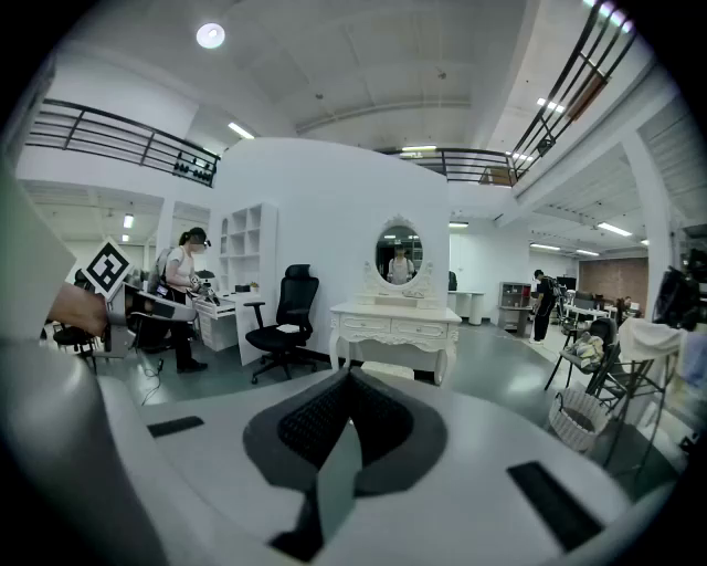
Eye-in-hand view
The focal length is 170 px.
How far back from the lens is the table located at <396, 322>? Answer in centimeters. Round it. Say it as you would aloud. one hundred seventeen centimetres
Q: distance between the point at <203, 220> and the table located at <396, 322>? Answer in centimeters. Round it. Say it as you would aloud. three hundred eighty-seven centimetres
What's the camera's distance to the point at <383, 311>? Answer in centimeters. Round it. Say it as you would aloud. one hundred twenty-seven centimetres
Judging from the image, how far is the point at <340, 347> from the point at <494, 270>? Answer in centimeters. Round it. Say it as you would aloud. four hundred eleven centimetres
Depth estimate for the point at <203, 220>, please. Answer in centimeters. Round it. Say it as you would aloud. two hundred fifty-three centimetres
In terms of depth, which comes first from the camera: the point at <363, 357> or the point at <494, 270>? the point at <363, 357>
